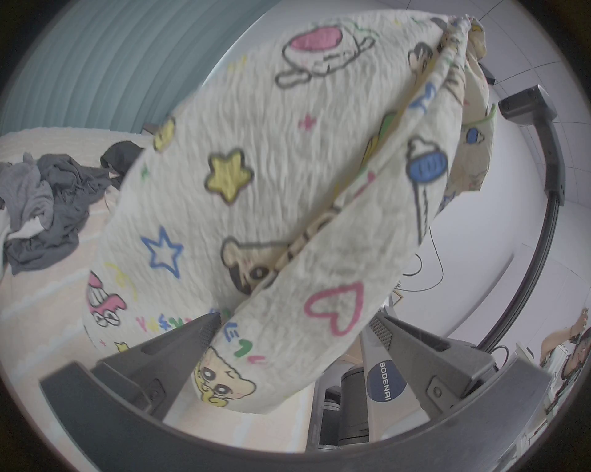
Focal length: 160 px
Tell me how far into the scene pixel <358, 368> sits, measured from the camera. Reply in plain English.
Looks like 29.7 cm.
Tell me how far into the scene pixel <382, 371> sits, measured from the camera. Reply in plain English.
21.0 cm.
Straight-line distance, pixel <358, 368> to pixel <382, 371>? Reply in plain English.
I get 11.2 cm.
